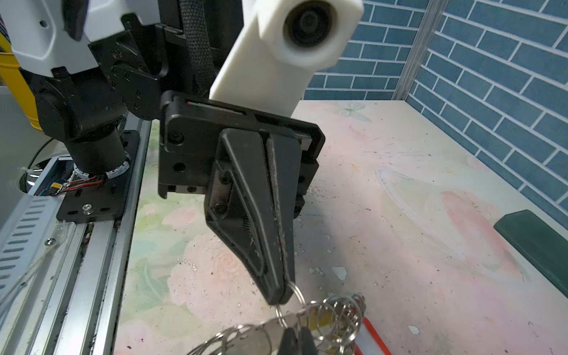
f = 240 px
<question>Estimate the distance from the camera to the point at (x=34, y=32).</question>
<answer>23 centimeters</answer>
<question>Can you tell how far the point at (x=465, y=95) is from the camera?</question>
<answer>63 centimeters</answer>
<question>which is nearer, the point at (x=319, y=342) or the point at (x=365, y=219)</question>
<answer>the point at (x=319, y=342)</answer>
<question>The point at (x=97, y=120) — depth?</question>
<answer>30 centimeters</answer>
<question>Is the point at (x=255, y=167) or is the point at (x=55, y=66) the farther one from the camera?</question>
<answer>the point at (x=55, y=66)</answer>
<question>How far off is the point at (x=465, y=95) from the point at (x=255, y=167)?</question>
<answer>73 centimeters</answer>
